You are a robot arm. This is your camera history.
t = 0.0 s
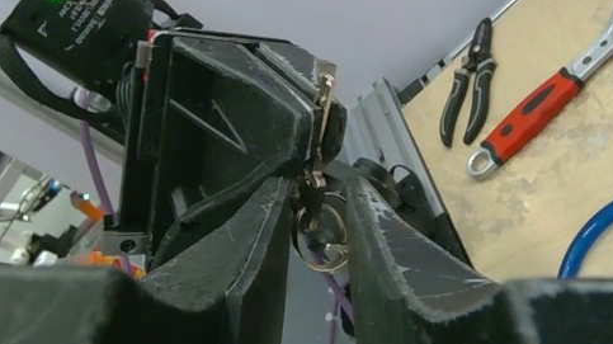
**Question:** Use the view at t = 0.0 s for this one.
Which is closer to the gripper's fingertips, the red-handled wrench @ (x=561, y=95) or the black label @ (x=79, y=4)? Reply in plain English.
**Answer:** Of the red-handled wrench @ (x=561, y=95) and the black label @ (x=79, y=4), the fingers are closer to the black label.

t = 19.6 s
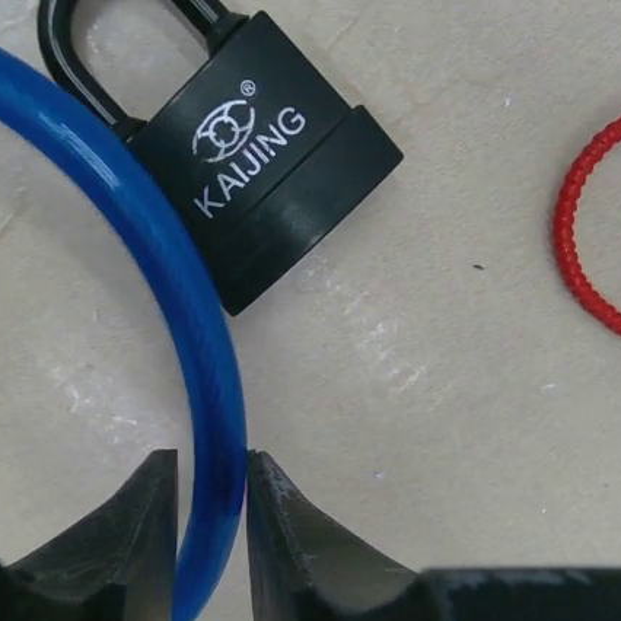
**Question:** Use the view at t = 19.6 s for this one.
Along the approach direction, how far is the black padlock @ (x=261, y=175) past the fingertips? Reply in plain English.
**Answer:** Ignoring sideways offset, the black padlock @ (x=261, y=175) is ahead of the fingertips along the tool axis by 1.9 inches.

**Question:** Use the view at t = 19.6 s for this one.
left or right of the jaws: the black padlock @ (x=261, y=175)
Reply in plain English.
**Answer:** Relative to the gripper, the black padlock @ (x=261, y=175) is on the right.

